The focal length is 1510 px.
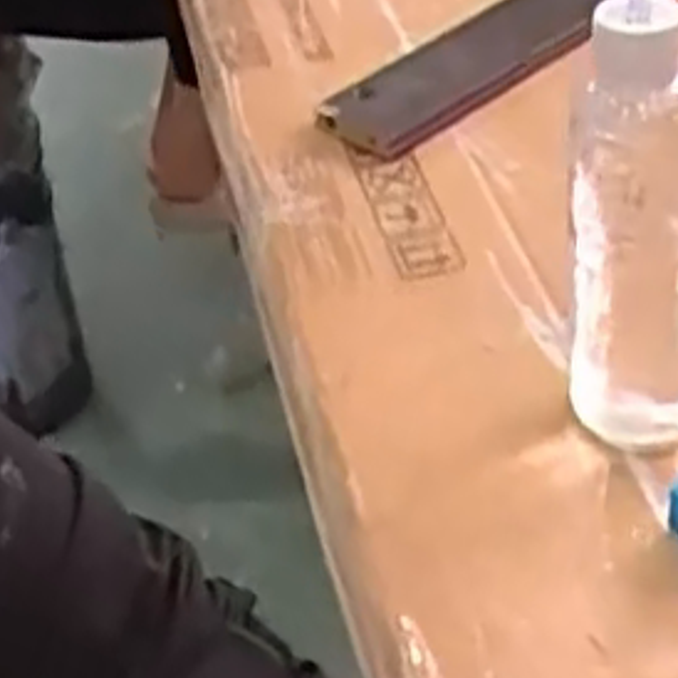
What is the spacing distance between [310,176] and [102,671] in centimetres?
40.2

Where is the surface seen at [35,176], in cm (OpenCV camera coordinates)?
(-30.3, -16.2, 150.4)

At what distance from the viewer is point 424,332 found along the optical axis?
685mm

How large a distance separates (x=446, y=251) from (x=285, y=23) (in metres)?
0.225

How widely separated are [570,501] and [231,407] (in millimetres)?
1096

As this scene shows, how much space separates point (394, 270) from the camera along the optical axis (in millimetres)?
718

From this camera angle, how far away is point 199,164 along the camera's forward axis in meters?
1.468

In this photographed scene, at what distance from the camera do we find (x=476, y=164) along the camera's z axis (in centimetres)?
74.6

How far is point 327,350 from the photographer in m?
0.661

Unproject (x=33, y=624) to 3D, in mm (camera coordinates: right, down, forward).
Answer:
(-77, 72, 390)

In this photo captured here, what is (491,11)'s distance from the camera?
884 mm

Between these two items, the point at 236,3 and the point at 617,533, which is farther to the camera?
the point at 236,3

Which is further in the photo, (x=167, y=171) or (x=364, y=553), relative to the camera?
(x=167, y=171)

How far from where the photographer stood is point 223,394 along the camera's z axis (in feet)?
5.530

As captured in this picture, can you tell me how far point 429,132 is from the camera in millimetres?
760

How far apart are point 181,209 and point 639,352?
941mm

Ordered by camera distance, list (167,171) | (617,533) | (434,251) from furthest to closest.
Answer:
(167,171), (434,251), (617,533)

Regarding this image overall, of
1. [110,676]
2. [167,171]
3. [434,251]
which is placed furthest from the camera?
[167,171]

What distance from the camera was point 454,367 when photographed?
666 millimetres

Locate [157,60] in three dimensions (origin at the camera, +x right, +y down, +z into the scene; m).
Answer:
(-0.227, -0.347, 1.859)

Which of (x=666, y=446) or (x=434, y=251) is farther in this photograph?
(x=434, y=251)

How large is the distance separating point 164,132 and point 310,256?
35.12 inches

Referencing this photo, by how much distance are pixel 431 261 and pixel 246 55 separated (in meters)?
0.219
